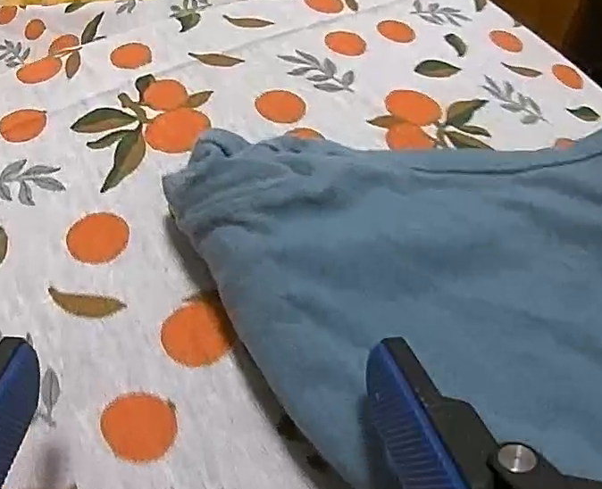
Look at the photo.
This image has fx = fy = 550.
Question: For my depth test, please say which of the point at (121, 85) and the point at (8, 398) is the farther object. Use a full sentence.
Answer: Between the point at (121, 85) and the point at (8, 398), the object deeper in the scene is the point at (121, 85).

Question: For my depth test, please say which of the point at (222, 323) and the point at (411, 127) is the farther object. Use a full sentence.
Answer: Between the point at (222, 323) and the point at (411, 127), the object deeper in the scene is the point at (411, 127).

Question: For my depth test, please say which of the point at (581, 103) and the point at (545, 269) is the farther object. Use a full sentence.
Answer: Between the point at (581, 103) and the point at (545, 269), the object deeper in the scene is the point at (581, 103).

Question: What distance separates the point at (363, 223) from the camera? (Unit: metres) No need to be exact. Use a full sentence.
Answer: The z-distance from the camera to the point at (363, 223) is 0.17 m.

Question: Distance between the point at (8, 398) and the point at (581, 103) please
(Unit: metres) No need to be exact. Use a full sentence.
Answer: The real-world distance between the point at (8, 398) and the point at (581, 103) is approximately 0.29 m.

